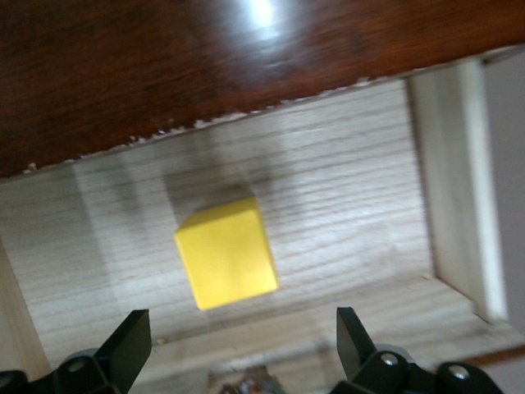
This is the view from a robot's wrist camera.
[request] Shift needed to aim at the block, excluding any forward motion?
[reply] Move the gripper 0.9 cm left and 2.8 cm up.
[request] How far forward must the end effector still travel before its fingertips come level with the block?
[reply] The block is 1.4 cm ahead.
